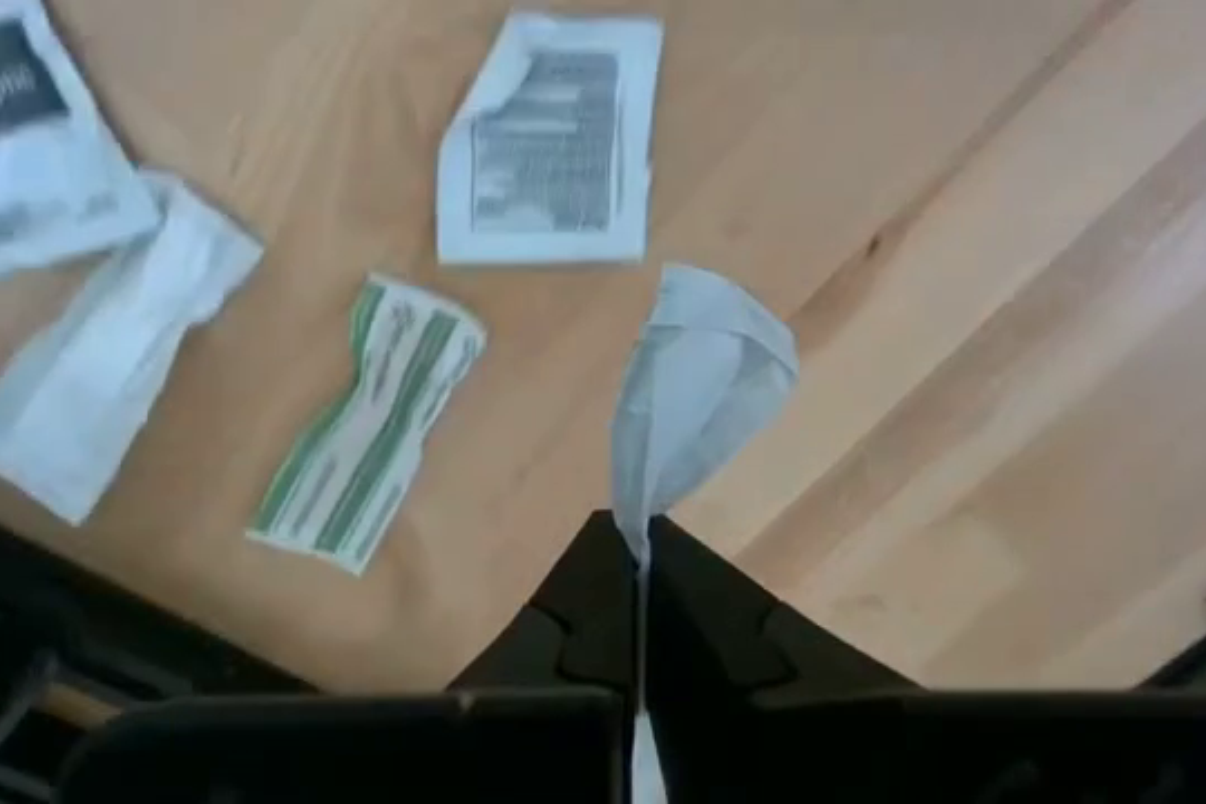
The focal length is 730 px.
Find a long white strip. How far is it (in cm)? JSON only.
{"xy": [110, 347], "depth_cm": 16.9}
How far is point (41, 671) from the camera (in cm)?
18.5
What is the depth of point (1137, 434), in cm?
23.0
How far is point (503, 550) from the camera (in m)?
0.215
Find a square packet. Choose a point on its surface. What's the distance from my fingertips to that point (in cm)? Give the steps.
Where the fingertips would meet: pixel (622, 536), depth ≈ 11.0 cm
Square packet: pixel (554, 137), depth ≈ 16.9 cm
Ahead = object depth - fingertip depth = 16.9 - 11.0 = 5.9 cm
Right of the fingertips ≈ -1.0 cm
Down from the fingertips ≈ -8.3 cm
Total distance = √(ahead² + right² + down²) = √(5.9² + (-1.0)² + (-8.3)²) = 10.2 cm
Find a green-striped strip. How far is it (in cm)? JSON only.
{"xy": [367, 420], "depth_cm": 19.2}
